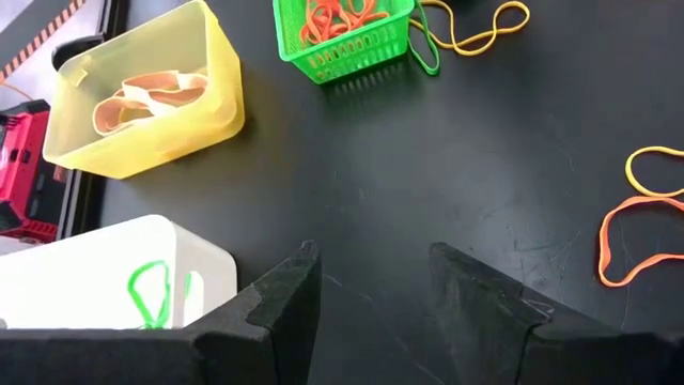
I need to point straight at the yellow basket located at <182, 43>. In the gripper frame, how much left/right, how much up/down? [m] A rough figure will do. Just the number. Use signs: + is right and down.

-0.18, -0.08

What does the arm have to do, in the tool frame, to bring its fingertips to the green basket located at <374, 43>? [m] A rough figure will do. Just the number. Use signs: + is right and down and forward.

0.01, -0.08, 0.22

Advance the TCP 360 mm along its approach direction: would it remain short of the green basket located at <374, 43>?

No.

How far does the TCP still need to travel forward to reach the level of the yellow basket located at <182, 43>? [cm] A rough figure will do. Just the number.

30

